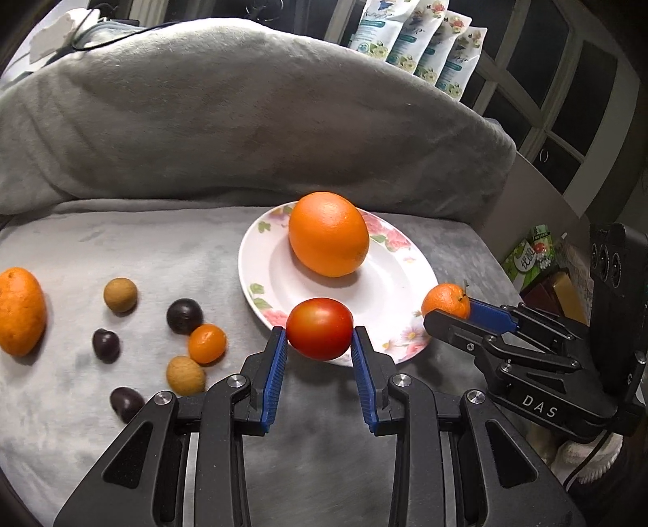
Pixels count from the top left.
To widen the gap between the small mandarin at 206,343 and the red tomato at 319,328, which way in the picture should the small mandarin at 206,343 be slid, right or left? left
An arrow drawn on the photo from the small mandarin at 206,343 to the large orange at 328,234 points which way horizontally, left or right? right
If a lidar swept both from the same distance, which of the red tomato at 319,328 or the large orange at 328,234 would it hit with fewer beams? the red tomato
